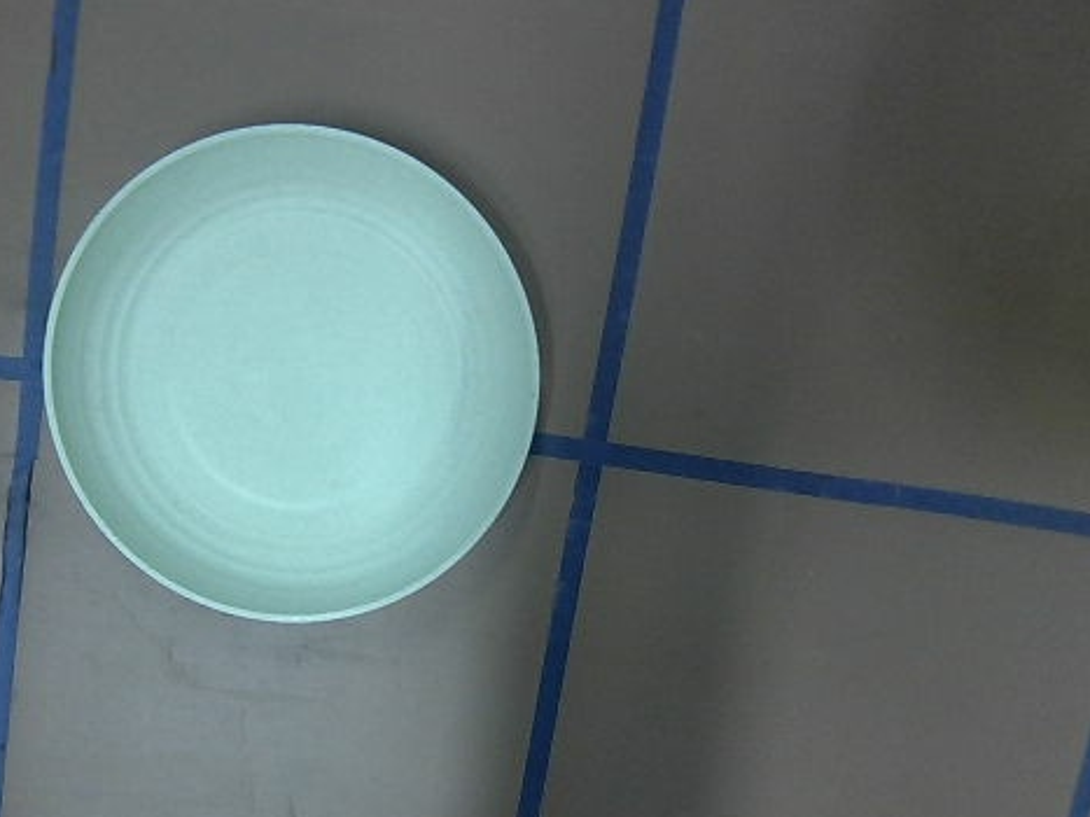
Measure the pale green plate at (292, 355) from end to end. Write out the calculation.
Real size ≈ 20.0 cm
Endpoints: (291, 127), (291, 619)
Size in pixels = 619 - 127 = 492 px
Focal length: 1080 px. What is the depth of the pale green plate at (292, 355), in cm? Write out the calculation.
Depth = focal length * real size / size in pixels = 1080 * 20.0 / 492 = 43.9 cm
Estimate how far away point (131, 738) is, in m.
0.49
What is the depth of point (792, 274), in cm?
45.0
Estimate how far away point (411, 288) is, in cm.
45.1
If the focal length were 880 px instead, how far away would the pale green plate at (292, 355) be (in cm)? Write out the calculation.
Depth = focal length * real size / size in pixels = 880 * 20.0 / 492 = 35.8 cm
